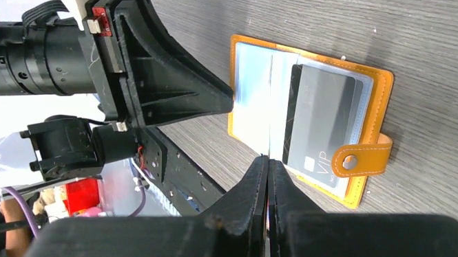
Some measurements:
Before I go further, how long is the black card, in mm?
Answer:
84
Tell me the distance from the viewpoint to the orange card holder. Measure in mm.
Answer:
177
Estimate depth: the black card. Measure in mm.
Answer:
213
